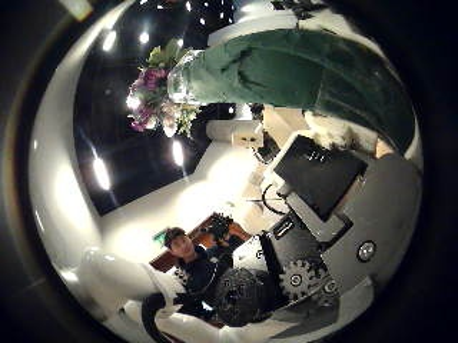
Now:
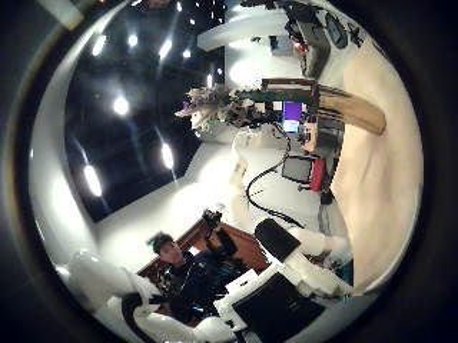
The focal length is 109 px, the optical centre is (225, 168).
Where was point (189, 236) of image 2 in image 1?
[198, 232]
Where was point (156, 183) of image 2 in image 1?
[166, 179]
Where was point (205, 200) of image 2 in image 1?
[214, 198]
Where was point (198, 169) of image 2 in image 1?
[208, 167]
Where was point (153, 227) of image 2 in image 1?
[162, 222]
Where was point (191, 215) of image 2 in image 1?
[200, 211]
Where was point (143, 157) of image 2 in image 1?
[154, 153]
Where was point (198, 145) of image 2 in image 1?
[208, 143]
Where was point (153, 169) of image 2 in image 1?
[164, 165]
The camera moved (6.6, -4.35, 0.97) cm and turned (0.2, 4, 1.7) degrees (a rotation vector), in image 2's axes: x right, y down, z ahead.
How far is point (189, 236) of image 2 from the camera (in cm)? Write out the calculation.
Same point in image 1: (198, 232)
Lens distortion: too large to triangulate
Depth by eye ≈ 174.6 cm
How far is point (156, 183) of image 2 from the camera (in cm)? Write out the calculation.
Same point in image 1: (166, 179)
Lens distortion: too large to triangulate
Depth by eye ≈ 294.5 cm
